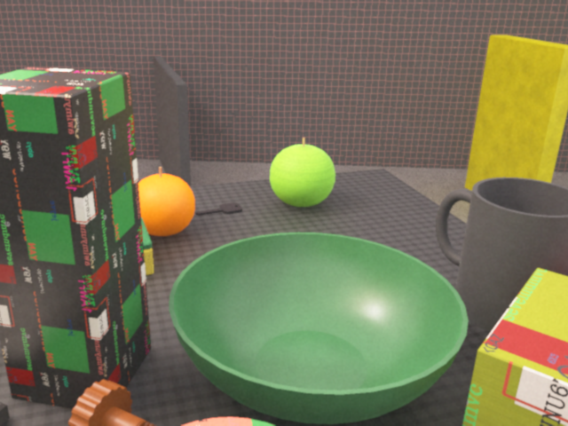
The distance between the lens and the mug located at (511, 240) is 0.410 m.
As far as I can tell, the box located at (58, 225) is 0.295 m from the camera.
Looking through the camera, pixel (517, 236) is about 0.407 m away.
The depth of the bowl located at (317, 325) is 0.432 m.
From the viewpoint of this photo, the key located at (223, 209) is 0.636 m away.
Seen from the camera, pixel (382, 193) lies at a depth of 0.706 m.
